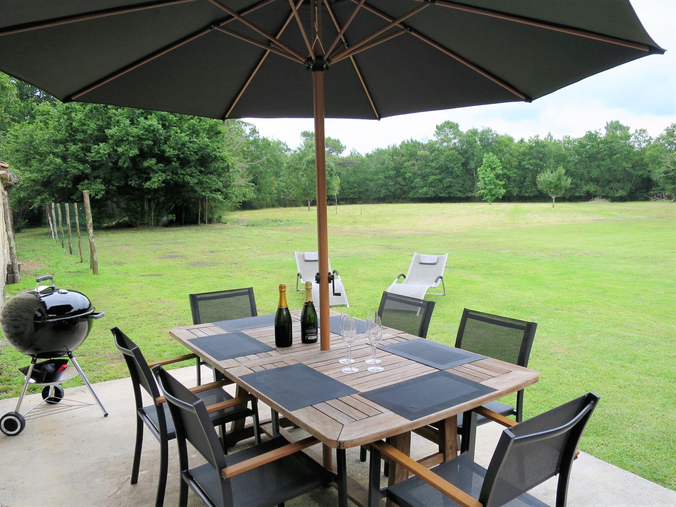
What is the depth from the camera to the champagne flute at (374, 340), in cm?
204.5
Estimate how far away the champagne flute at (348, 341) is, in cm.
200.0
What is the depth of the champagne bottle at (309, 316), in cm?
238.1
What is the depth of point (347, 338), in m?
2.074
